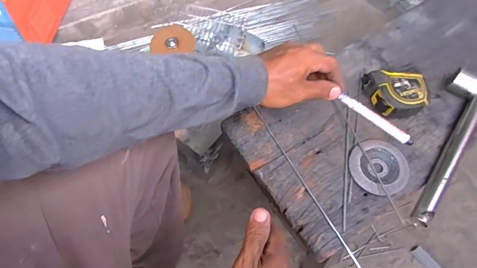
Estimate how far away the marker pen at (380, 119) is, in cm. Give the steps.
Edges: (339, 95), (412, 143)
Real span across the line of sight ~ 11.1 cm
Span in the image = sqrt((412 - 339)**2 + (143 - 95)**2) = 87 px
Focal length ~ 330 px
Depth = focal length * real span / span in the image = 330 * 11.1 / 87 = 42.1 cm
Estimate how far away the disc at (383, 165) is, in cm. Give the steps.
Edges: (348, 167), (409, 167)
Real span across the line of sight ~ 8.8 cm
Span in the image = 409 - 348 = 61 px
Depth = focal length * real span / span in the image = 330 * 8.8 / 61 = 47.6 cm
